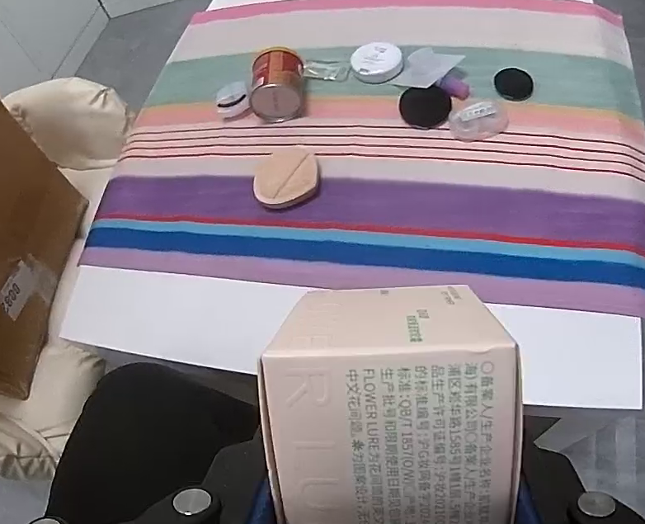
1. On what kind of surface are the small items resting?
They are resting on a multicoloured striped covering on a white table.
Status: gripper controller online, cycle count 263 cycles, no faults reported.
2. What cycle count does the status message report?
263 cycles
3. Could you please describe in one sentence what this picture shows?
A pale pink printed carton is held in the foreground before a table with a striped cover, on which a can, several round containers and other small items are scattered.
4. Please determine whether the red can at (276, 86) is closer to the camera than the pale pink printed carton at (394, 441). (yes/no)
No
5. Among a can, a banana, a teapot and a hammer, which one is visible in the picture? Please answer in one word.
Can
